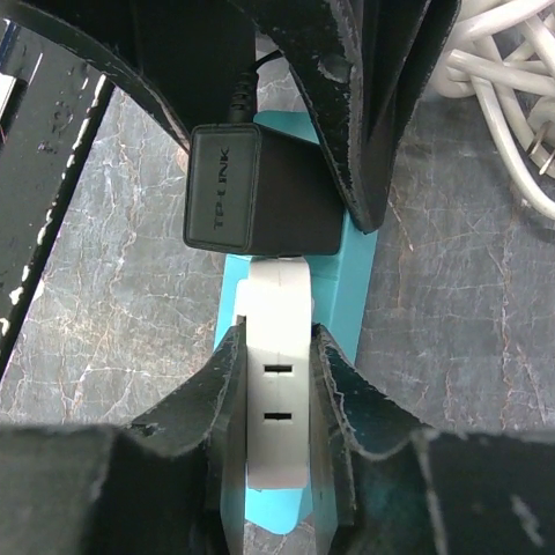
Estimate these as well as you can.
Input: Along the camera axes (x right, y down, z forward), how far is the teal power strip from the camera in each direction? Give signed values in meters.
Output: [-0.002, 0.085, 0.185]
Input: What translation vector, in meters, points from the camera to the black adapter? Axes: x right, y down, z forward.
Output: [-0.005, -0.019, 0.133]
